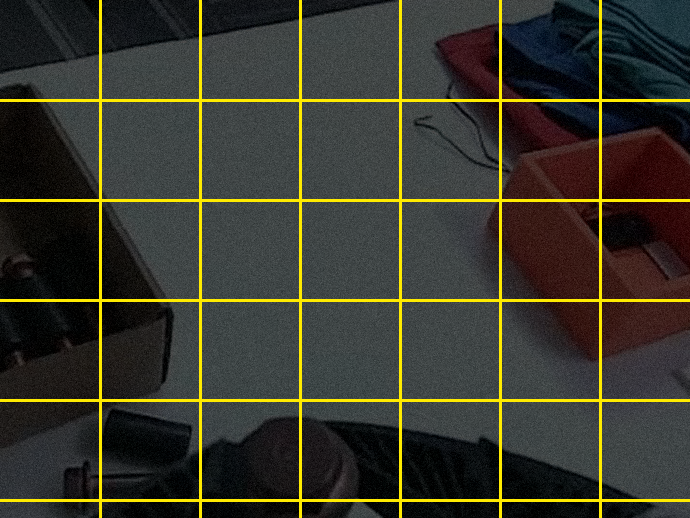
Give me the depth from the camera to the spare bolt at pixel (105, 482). 33.0 cm
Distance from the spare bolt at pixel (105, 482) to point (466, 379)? 17.5 cm
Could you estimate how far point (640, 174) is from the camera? 50.7 cm
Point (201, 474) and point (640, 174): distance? 43.8 cm
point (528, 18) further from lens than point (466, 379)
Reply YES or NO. YES
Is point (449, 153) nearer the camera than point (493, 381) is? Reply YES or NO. NO
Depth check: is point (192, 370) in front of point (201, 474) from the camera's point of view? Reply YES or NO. NO
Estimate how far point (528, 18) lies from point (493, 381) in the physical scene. 27.5 cm
